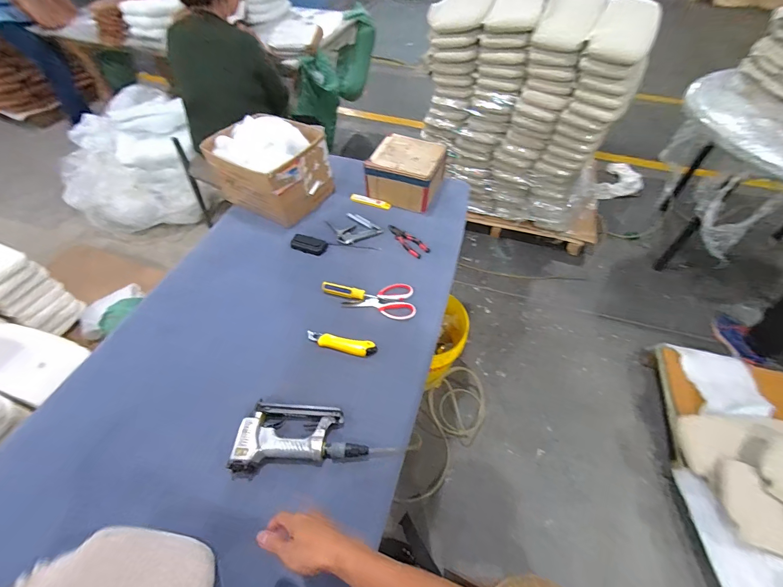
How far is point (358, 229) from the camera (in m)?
1.063
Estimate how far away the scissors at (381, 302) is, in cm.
90.8
